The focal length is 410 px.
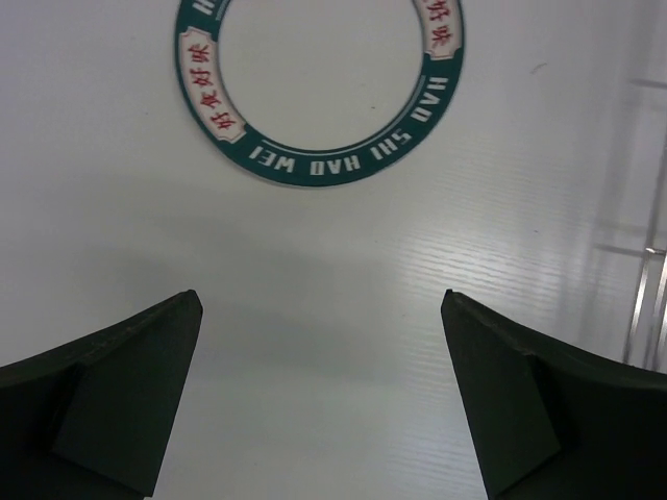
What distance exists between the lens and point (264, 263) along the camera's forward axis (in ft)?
0.876

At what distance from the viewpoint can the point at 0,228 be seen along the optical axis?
10.83 inches

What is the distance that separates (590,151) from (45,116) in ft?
1.184

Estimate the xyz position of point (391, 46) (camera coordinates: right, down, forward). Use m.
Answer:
(0.035, -0.133, 0.264)

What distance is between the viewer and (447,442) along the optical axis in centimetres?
26.1

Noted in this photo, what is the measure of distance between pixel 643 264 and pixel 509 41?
16.6 cm

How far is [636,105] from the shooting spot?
0.843 feet

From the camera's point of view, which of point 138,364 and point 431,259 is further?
point 431,259

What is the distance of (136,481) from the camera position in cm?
10.3

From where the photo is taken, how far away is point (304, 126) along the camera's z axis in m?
0.266

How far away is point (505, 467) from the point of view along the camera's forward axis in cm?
9.8

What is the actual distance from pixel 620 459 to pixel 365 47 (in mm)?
262

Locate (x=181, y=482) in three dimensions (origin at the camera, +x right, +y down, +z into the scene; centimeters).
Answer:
(-10.3, 15.4, 26.8)

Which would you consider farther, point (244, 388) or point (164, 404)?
point (244, 388)

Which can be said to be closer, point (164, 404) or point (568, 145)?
point (164, 404)

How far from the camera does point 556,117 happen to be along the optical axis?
259 millimetres

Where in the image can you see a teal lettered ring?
(313,167)

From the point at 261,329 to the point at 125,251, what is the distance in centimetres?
10.5
